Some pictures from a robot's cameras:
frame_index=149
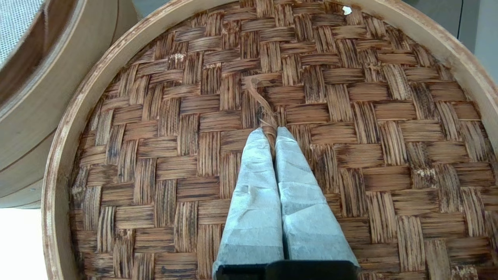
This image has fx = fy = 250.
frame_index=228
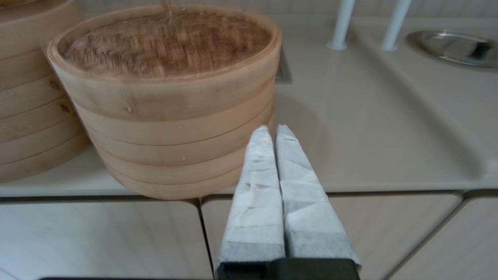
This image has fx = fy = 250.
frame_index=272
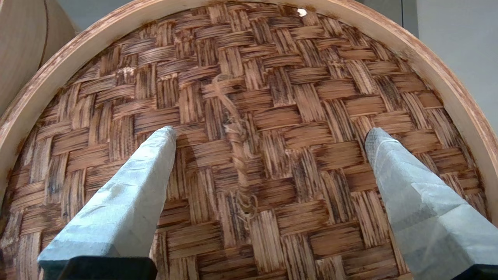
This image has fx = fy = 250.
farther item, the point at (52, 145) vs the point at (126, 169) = The point at (52, 145).
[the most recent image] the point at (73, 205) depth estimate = 123 millimeters.
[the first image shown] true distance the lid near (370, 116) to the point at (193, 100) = 107 millimeters.
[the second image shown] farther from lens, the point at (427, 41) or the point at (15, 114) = The point at (427, 41).
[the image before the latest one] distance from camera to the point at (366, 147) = 422 millimeters.
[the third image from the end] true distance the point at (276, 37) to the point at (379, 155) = 100 millimeters.
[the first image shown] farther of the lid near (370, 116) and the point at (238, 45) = The point at (238, 45).
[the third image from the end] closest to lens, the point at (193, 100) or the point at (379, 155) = The point at (379, 155).
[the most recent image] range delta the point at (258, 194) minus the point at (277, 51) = -35 millimeters.
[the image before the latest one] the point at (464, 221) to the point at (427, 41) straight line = 561 millimeters.
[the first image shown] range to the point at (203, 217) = 135 millimeters.
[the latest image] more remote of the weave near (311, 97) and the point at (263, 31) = The point at (263, 31).
